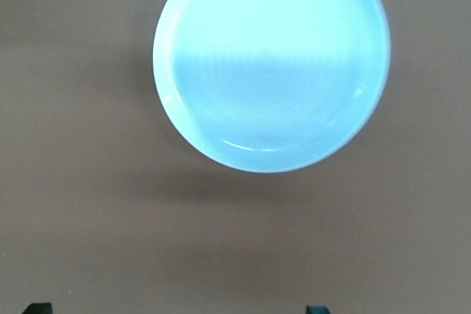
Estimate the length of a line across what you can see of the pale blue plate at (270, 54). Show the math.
Real size ≈ 18.6 cm
Edges: (153, 53), (390, 53)
Apparent size = 390 - 153 = 237 px
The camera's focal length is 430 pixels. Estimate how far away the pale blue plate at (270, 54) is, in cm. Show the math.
Depth = focal length · real size / apparent size = 430 · 18.6 / 237 = 33.7 cm
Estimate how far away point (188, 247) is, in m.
0.421
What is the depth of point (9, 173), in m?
0.401
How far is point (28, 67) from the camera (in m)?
0.364
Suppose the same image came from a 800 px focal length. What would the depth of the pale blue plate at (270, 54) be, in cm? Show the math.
Depth = focal length · real size / apparent size = 800 · 18.6 / 237 = 62.8 cm
